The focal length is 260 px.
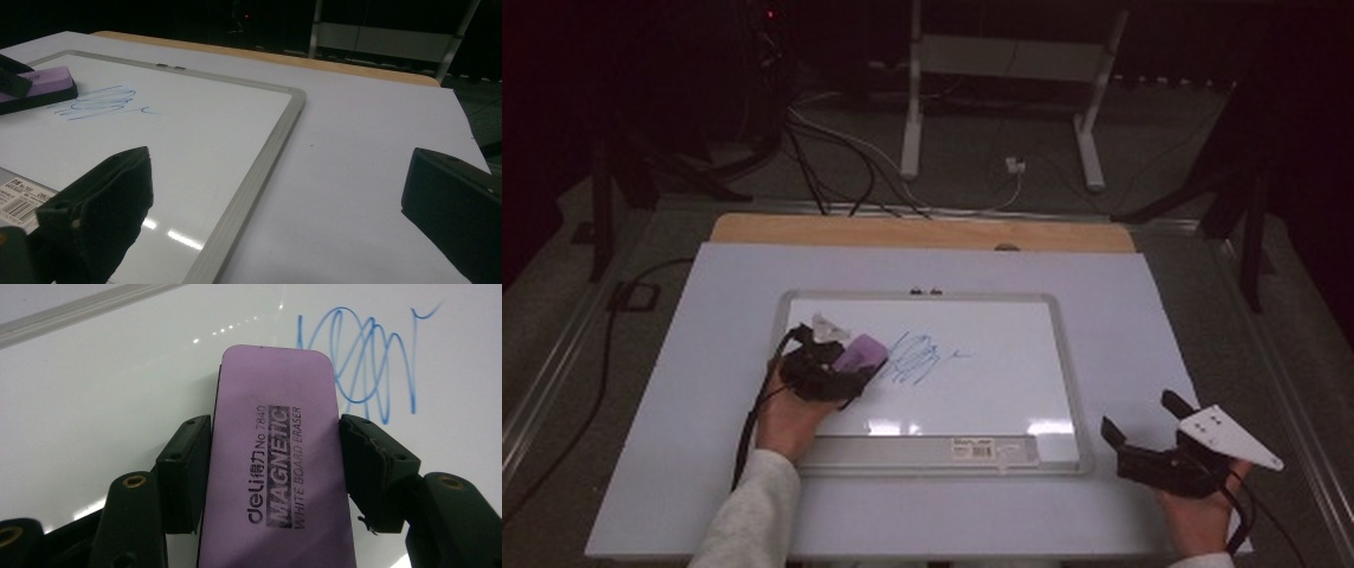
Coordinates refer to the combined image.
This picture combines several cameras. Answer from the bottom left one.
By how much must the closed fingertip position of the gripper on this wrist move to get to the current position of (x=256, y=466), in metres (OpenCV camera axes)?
(-0.008, 0.006, -0.030)

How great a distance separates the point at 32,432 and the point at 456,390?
0.758 feet

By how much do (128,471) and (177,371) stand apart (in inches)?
2.37

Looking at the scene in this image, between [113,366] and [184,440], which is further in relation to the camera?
[113,366]

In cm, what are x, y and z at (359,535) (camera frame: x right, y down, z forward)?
(4.8, 4.8, 11.3)

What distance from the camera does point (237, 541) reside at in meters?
0.073

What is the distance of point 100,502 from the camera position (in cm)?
11.1

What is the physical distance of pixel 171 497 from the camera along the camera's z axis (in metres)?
0.071

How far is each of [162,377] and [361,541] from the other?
5.05 inches

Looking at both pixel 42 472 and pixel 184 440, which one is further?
pixel 42 472

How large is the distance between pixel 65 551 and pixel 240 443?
5.4cm

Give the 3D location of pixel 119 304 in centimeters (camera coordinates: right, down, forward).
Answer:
(-8.3, -7.8, 16.2)

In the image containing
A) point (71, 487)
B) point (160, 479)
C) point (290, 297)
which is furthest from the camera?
point (290, 297)

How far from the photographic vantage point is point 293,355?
10.5 centimetres

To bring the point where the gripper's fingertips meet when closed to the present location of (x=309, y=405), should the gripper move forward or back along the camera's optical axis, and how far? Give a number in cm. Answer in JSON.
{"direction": "back", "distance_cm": 1.8}

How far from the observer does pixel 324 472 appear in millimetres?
84

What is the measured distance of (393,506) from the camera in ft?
0.229

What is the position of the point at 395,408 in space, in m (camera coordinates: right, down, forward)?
(0.080, -0.010, 0.143)

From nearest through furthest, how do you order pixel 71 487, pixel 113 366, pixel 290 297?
pixel 71 487 < pixel 113 366 < pixel 290 297

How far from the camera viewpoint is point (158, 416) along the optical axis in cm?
13.2

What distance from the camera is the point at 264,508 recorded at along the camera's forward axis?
0.078 m

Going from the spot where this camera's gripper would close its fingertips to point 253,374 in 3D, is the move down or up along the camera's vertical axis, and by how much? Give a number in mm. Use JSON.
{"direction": "up", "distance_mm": 28}

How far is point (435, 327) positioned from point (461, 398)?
5.7cm

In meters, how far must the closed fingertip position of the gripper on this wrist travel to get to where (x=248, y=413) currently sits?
0.027

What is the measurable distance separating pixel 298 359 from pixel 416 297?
147mm

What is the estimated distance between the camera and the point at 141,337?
153 mm

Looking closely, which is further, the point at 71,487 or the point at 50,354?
the point at 50,354
